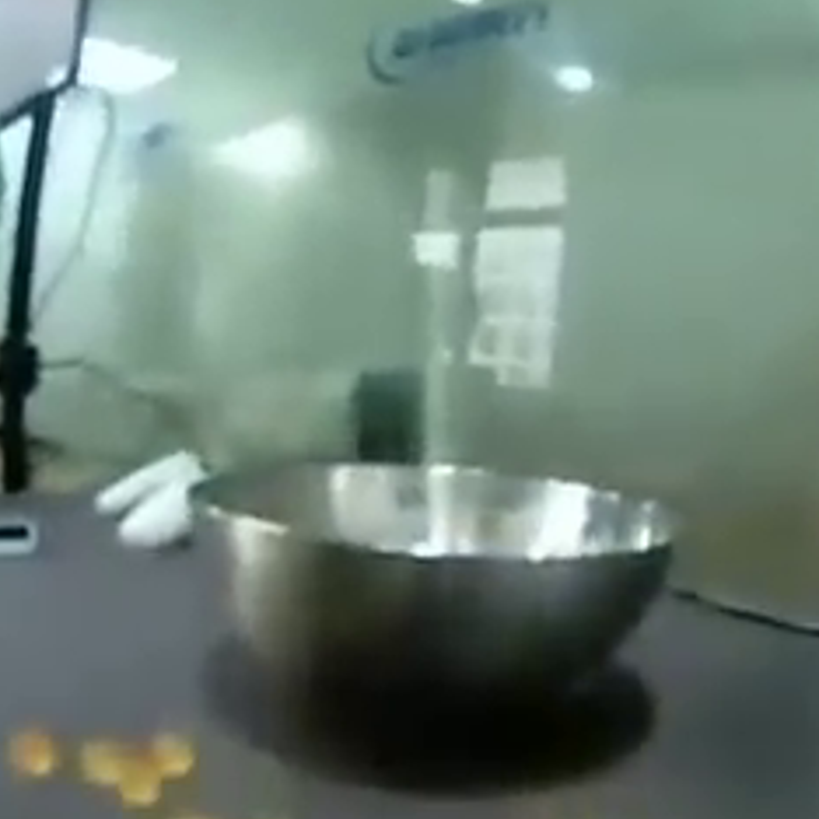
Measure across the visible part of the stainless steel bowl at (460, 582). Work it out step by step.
Physical size ~ 14.5 cm
Opposite edges: (230, 573), (660, 588)
Size in the image = sqrt((660 - 230)**2 + (588 - 573)**2) = 430 px
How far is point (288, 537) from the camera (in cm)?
21.6
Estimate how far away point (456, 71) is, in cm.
67.3
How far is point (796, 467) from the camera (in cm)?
49.8
